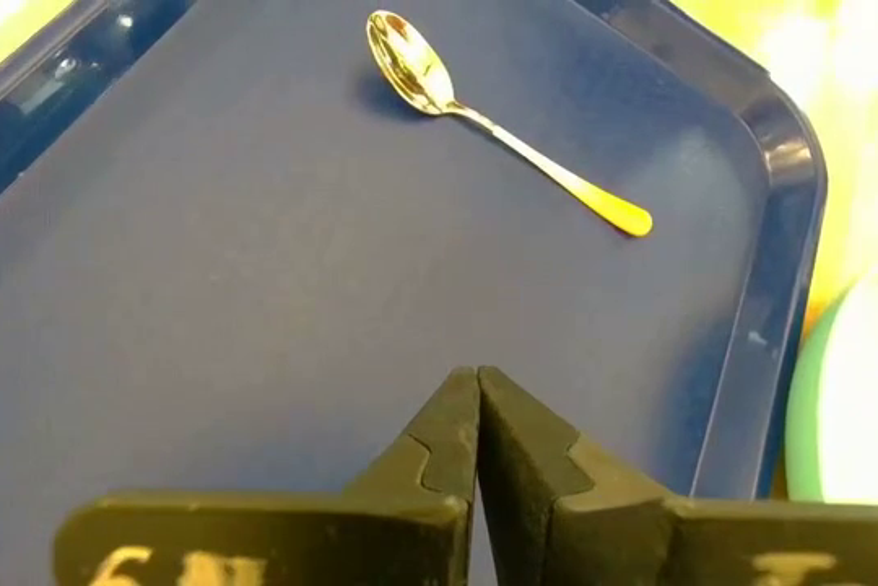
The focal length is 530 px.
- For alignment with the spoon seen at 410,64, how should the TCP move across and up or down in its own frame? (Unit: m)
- left 0.017 metres; up 0.073 metres
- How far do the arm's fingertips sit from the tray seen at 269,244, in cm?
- about 13.5 centimetres
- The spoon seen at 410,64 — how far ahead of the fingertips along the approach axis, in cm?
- about 16.5 centimetres
